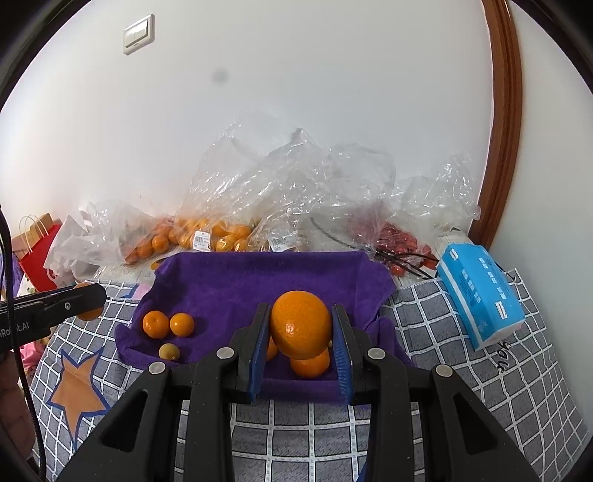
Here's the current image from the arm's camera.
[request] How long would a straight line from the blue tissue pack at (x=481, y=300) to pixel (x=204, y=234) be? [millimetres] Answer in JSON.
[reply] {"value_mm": 466}
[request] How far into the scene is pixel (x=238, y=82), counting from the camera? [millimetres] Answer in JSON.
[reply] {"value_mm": 324}
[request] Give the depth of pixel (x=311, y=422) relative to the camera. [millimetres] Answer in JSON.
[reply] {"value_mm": 189}
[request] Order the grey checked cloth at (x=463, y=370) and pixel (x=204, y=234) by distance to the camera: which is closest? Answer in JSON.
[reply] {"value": "grey checked cloth at (x=463, y=370)"}
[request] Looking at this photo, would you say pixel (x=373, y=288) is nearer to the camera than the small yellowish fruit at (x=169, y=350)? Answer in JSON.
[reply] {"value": false}
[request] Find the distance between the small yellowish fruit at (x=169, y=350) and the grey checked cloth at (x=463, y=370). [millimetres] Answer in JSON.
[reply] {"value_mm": 363}
